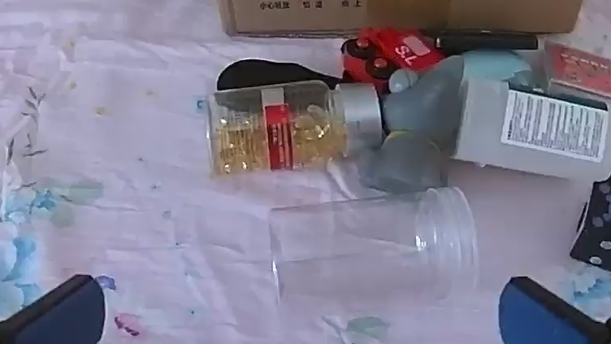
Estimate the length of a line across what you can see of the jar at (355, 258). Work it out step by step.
Real span ≈ 10.1 cm
Endpoints: (273, 269), (476, 244)
Span in the image = √((476 − 273)² + (269 − 244)²) = 205 px
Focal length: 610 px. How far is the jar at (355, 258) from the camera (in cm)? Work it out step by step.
Distance = focal length × real span / span in the image = 610 × 10.1 / 205 = 30.1 cm
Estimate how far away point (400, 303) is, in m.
0.285
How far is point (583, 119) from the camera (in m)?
0.278
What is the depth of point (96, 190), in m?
0.332
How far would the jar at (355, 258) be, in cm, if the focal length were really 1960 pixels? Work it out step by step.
Distance = focal length × real span / span in the image = 1960 × 10.1 / 205 = 96.6 cm
